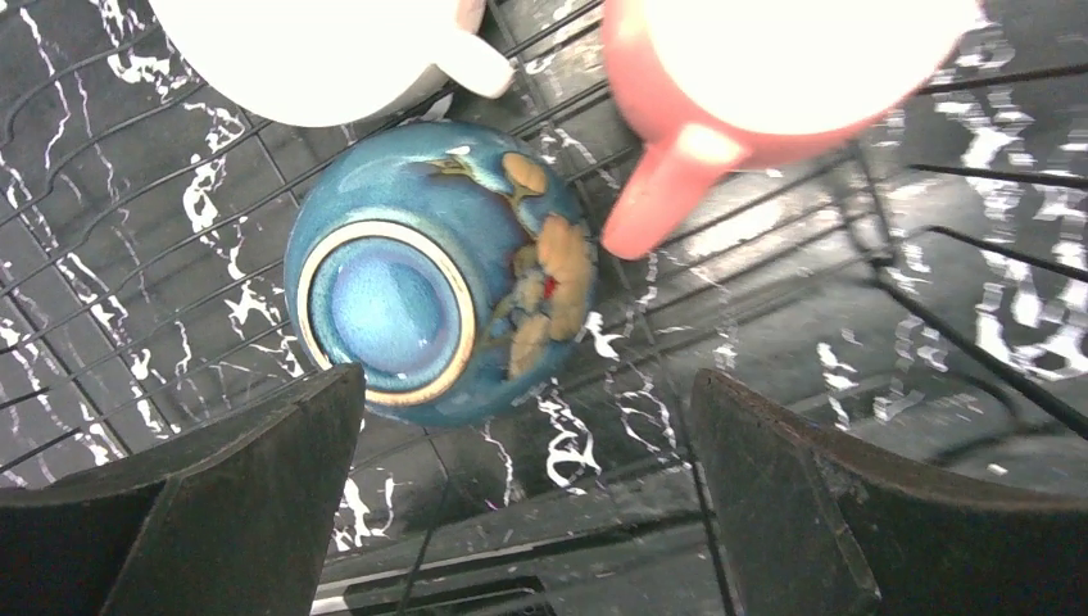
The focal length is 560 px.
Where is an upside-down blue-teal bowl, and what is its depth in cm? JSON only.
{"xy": [424, 276], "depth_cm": 16.8}
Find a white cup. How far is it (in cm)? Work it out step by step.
Pixel: (308, 51)
Endpoints: (190, 64), (510, 64)
Span in the image = 510 − 190 = 320 px
Actual span ≈ 10.7 cm
Distance = focal length × actual span ÷ span in the image = 560 × 10.7 ÷ 320 = 18.7 cm
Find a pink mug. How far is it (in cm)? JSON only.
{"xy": [770, 77], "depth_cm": 10.5}
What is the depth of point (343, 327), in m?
0.18
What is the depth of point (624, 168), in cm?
23.7
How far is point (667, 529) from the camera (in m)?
0.30
